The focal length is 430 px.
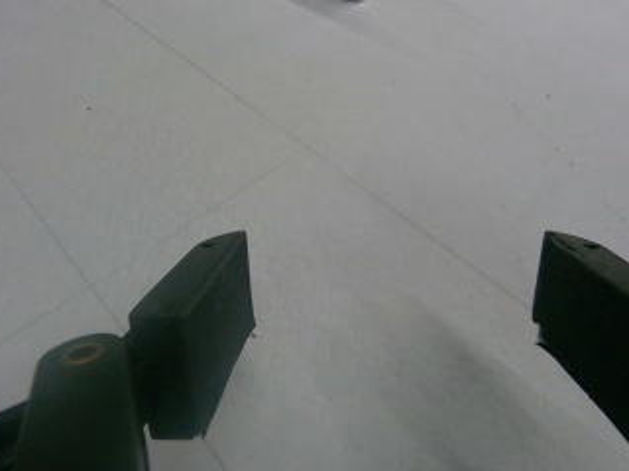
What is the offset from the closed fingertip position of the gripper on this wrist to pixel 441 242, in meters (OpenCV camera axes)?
(0.026, -0.004, 0.038)

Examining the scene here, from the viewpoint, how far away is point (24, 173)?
0.18 meters

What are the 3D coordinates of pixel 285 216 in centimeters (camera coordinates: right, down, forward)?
(-1.0, -0.7, 15.9)

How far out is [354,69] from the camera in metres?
0.21

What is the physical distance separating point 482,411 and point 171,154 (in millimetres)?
148

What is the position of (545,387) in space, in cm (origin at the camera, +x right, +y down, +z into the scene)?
(6.7, 4.4, 11.8)

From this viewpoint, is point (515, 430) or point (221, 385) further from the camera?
point (515, 430)

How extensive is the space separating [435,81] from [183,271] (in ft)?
0.55

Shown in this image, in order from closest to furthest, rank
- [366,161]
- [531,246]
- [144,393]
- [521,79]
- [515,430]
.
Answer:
[144,393] < [515,430] < [531,246] < [366,161] < [521,79]

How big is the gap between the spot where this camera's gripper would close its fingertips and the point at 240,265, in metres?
0.04

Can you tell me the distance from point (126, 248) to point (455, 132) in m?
0.14

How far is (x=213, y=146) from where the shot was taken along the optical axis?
18.1 cm

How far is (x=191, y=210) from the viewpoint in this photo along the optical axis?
162 millimetres

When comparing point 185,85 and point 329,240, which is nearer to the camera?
point 329,240

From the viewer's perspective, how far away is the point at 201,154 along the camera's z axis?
0.18 m

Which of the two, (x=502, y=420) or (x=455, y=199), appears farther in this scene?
(x=455, y=199)

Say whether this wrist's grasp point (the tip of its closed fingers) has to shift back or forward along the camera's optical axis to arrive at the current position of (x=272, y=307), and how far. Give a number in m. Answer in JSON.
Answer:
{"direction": "forward", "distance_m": 0.027}

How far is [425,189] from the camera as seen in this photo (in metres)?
0.16

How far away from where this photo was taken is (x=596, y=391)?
76 millimetres

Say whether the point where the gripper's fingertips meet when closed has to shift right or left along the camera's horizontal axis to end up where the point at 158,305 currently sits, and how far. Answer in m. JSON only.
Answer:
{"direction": "left", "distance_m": 0.044}

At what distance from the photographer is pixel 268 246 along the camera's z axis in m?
0.15

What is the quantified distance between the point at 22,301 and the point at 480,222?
0.511 feet

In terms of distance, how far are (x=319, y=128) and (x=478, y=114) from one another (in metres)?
0.07

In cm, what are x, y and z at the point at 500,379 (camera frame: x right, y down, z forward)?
(5.4, 4.2, 12.0)

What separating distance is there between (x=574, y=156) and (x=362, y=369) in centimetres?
12.9

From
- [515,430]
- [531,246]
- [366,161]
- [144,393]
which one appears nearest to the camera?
[144,393]

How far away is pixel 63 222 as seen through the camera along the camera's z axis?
0.16 meters
